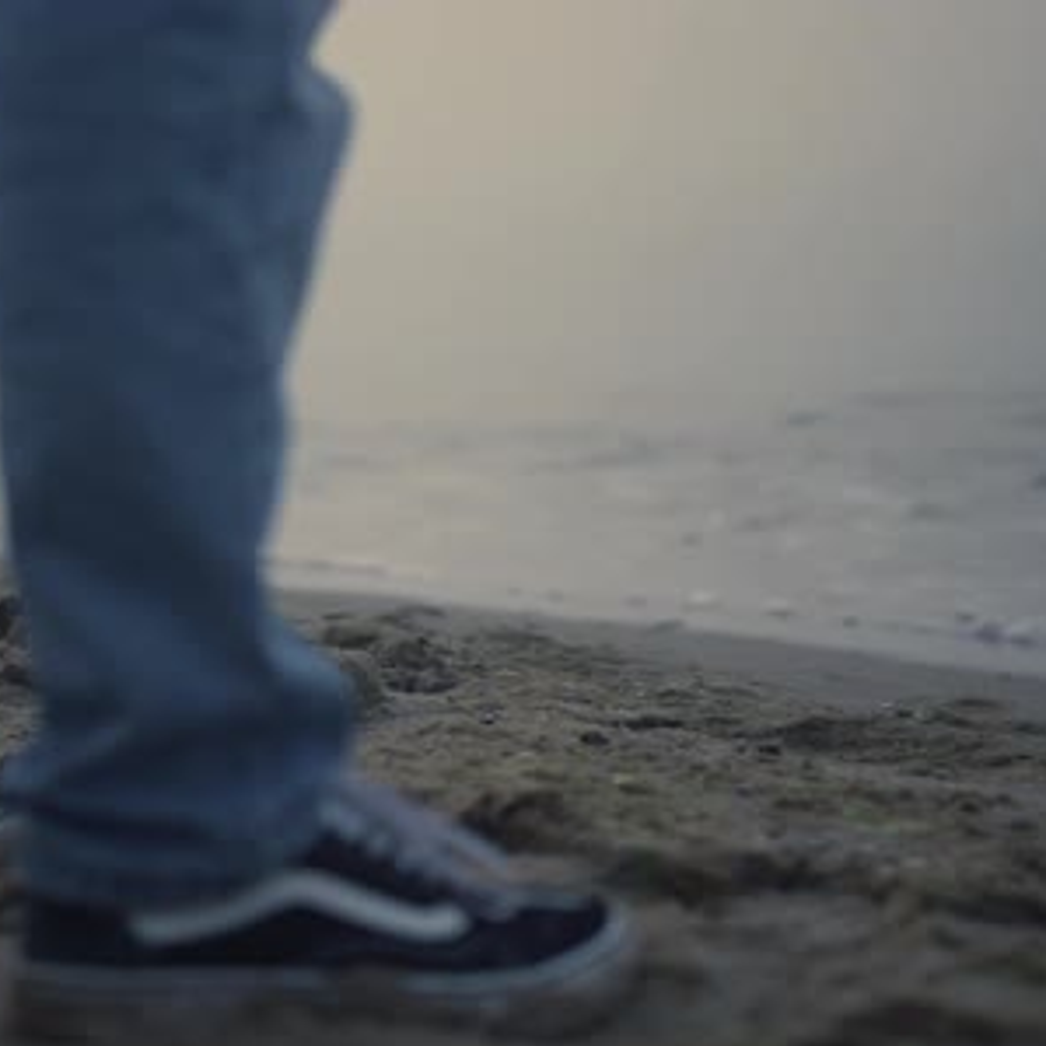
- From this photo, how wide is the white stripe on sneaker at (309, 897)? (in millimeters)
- 16mm
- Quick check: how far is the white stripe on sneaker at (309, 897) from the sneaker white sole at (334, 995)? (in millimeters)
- 47mm
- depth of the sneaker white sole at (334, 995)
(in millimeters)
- 1159mm
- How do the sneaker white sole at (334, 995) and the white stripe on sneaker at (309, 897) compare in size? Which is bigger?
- The sneaker white sole
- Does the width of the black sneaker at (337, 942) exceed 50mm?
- Yes
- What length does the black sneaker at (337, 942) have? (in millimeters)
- 285mm
